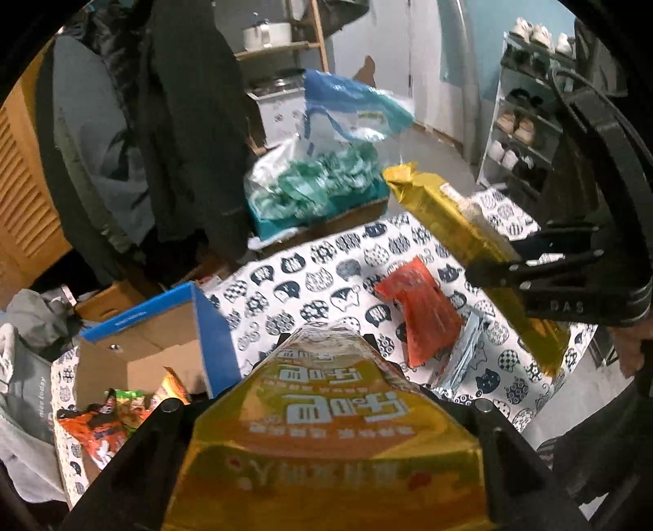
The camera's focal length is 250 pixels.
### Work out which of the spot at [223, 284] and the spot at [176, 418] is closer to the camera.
The spot at [176, 418].

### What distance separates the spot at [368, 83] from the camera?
131.3 cm.

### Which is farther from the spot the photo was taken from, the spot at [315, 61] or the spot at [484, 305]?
The spot at [315, 61].

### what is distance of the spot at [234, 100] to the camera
36.1 cm.

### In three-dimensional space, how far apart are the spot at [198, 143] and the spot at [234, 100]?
10.8 cm.

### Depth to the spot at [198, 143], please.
35.8 cm.

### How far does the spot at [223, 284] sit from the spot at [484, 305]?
43.4 cm.

